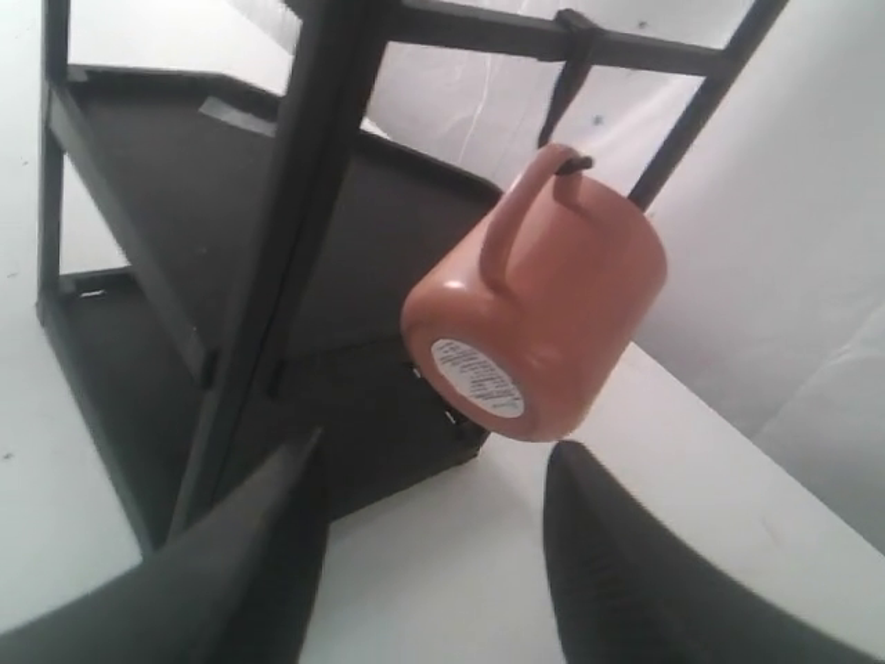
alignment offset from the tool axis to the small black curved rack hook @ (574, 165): 2.1 in to the right, then 1.2 in up
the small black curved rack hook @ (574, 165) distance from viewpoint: 10.3 in
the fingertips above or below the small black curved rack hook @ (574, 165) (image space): below
